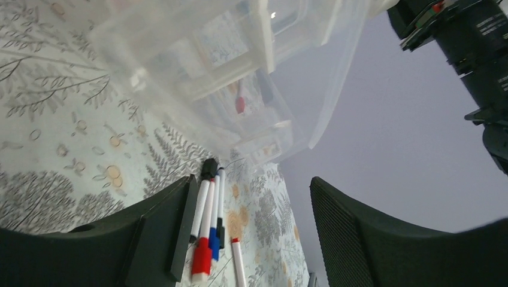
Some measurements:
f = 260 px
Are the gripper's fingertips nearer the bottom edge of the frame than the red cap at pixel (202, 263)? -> Nope
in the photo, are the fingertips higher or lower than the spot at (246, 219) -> Higher
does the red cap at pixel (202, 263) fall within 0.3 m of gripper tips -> Yep
